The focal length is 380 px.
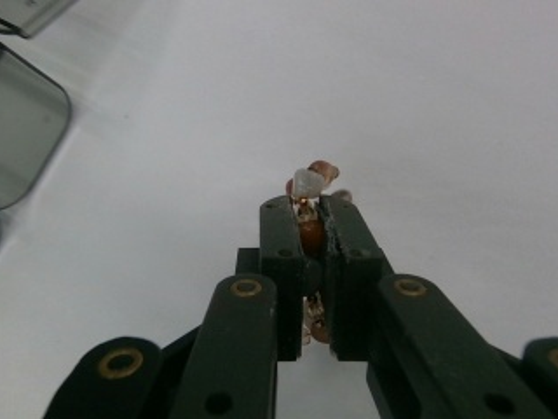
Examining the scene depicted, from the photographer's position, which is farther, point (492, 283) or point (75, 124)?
point (75, 124)

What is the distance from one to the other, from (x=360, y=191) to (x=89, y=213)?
11.6cm

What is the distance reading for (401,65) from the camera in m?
0.153

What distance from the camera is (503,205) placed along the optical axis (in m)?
0.139

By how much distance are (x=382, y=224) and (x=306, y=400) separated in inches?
2.79

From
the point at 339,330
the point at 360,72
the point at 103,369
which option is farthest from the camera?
the point at 360,72

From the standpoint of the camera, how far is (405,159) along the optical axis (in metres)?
0.147

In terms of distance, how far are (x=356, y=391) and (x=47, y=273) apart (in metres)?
0.136

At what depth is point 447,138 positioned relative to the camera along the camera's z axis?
0.146 metres

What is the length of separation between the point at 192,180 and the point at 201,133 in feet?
0.068

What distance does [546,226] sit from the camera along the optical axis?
0.135m

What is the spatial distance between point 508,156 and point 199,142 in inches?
4.77

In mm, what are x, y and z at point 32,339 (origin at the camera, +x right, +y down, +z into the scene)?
(-104, 55, 158)

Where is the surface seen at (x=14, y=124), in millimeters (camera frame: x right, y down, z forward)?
(-123, -39, 173)

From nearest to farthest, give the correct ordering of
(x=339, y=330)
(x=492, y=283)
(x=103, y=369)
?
(x=103, y=369), (x=339, y=330), (x=492, y=283)

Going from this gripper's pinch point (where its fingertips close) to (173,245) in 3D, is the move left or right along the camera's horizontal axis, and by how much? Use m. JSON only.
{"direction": "left", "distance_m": 0.051}

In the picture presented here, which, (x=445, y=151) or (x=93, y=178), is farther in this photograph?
(x=93, y=178)

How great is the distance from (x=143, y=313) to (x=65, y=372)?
0.041 metres

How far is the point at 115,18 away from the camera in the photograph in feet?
0.586

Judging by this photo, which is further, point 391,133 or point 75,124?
point 75,124

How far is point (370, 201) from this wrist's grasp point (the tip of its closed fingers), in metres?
0.045

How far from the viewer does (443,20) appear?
153mm

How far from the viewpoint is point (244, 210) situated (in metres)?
0.154

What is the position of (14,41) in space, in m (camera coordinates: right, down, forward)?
(-0.129, -0.082, 0.182)

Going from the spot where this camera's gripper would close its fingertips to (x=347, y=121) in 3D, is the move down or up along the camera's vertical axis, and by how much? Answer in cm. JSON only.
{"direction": "up", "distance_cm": 4.2}

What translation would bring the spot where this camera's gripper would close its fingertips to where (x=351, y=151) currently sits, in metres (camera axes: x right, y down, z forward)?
(0.021, -0.030, 0.038)

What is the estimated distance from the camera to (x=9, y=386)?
0.156 metres
